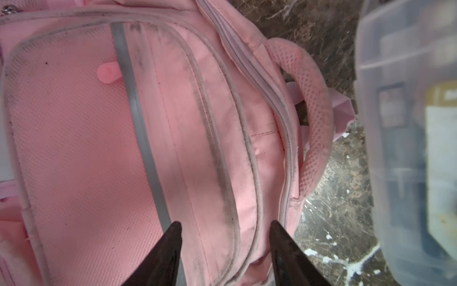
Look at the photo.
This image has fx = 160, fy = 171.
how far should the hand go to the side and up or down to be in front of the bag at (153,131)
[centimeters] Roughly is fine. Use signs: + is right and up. [-5, 4]
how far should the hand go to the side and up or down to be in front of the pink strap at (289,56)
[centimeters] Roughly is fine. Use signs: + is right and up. [5, 9]
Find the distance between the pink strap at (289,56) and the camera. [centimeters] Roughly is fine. 13
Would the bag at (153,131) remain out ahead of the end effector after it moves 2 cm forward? Yep.
